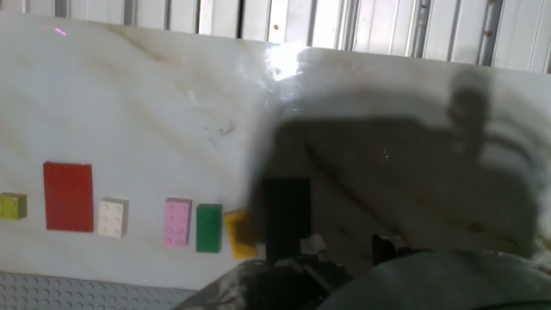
In a left-right flipped copy of this picture, which side would the orange-yellow block at (236, 218) be on relative to the small red Lego block at (67, 176), left or right?
A) right B) left
B) left
Which way would a fan aimed from the orange-yellow block at (236, 218) at the small red Lego block at (67, 176) push the air, left or right as seen by the camera?
A) right B) left
B) left
If this photo were flipped top-to-bottom, on which side would the pink brick at (176, 206) appear, left or right?
A) right B) left
B) left
